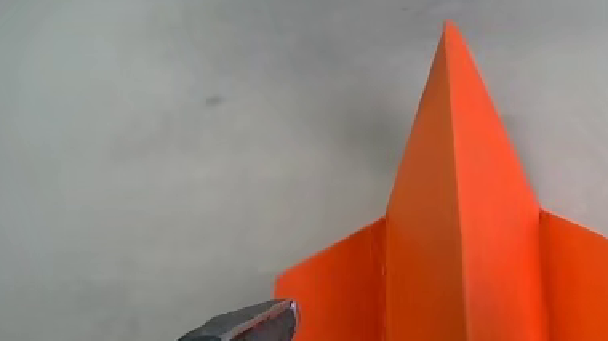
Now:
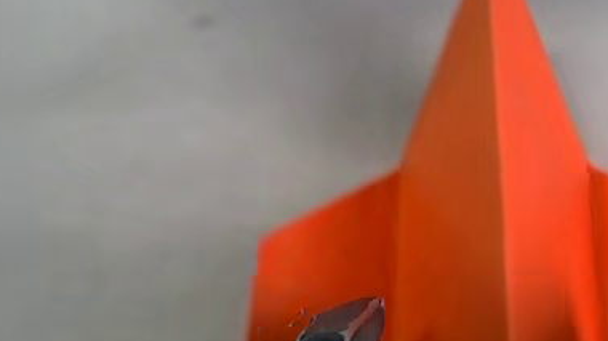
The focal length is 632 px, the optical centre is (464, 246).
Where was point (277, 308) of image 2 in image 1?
hidden
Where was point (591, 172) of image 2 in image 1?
[540, 213]
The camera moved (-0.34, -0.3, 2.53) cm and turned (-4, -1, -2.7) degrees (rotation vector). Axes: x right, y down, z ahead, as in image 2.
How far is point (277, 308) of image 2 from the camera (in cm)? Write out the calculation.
Same point in image 1: hidden, so can't triangulate
Depth: about 12.1 cm
